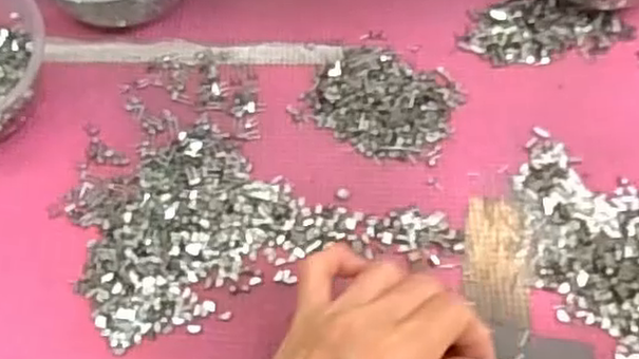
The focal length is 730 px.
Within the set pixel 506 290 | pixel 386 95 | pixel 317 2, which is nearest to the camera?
pixel 506 290

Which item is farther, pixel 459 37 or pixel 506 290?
pixel 459 37

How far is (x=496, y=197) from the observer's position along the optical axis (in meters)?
0.430

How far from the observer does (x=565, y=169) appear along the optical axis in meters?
0.434

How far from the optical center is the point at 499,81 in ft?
1.532

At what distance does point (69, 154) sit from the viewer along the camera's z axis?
43.8cm

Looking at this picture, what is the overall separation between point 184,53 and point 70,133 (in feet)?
0.297

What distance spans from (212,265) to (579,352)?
19.8 centimetres

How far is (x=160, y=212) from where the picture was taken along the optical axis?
0.414 metres

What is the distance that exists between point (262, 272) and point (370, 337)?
0.118 meters

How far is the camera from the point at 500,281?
1.337ft

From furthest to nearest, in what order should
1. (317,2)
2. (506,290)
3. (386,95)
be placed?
(317,2)
(386,95)
(506,290)

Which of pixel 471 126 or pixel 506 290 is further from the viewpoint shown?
pixel 471 126

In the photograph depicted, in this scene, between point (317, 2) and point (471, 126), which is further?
point (317, 2)

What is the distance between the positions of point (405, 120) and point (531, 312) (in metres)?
0.129

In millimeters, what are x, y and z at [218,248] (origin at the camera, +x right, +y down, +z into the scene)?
(-58, 39, 409)

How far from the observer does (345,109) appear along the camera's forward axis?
44.7 centimetres

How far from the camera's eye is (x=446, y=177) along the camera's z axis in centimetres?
43.5

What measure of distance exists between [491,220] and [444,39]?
12.9cm

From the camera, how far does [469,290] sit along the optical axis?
405mm

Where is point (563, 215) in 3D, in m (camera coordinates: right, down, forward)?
(0.135, 0.020, 0.421)

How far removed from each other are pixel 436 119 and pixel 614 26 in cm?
13.7

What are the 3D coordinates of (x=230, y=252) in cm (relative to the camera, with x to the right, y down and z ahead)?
(-5.1, 4.1, 40.9)
